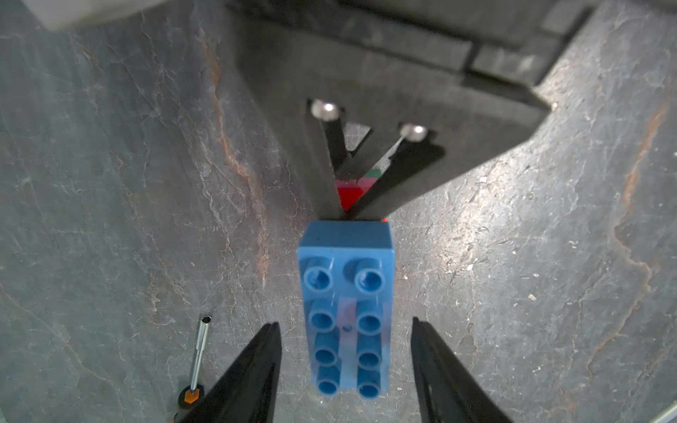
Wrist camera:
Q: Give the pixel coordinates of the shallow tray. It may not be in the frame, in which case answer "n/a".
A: n/a
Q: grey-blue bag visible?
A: Nope
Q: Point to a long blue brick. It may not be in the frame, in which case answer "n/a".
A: (346, 293)
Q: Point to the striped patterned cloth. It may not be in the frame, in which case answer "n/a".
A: n/a
